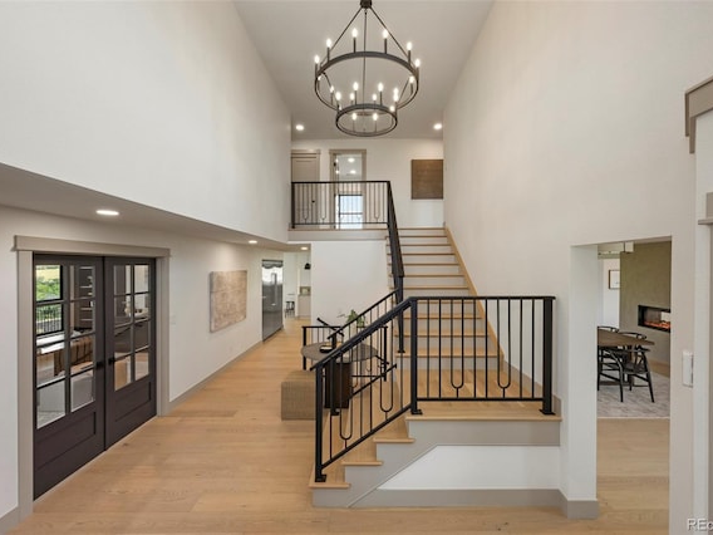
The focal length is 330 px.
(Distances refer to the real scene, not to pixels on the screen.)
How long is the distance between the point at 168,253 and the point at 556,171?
14.7ft

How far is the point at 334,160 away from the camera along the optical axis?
27.7 ft

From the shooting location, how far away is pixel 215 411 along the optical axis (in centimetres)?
445

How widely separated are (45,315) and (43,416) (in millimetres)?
846

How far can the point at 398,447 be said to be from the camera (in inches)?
105

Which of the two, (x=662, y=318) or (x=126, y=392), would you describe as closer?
(x=126, y=392)

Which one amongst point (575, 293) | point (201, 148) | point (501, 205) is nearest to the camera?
point (575, 293)

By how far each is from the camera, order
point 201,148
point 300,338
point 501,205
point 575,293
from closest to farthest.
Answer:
point 575,293, point 201,148, point 501,205, point 300,338

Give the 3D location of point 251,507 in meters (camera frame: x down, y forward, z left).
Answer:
(1.92, 2.69, 0.83)

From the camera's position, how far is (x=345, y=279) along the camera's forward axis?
21.6ft

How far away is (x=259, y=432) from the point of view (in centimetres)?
388

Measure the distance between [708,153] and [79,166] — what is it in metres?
2.81

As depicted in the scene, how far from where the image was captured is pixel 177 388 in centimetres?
464

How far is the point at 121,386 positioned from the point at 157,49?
11.2ft

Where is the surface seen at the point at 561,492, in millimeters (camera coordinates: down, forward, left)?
(1768, 2567, -1612)

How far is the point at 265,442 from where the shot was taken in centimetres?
365

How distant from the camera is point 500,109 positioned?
3.68 metres

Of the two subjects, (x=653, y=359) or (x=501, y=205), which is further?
(x=653, y=359)

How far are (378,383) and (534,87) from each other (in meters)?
3.44

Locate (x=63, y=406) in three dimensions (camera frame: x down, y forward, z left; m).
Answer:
(1.26, 3.11, 2.65)

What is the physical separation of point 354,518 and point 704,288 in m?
2.64

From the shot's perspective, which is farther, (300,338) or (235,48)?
(300,338)

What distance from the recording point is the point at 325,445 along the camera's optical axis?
3.16 meters
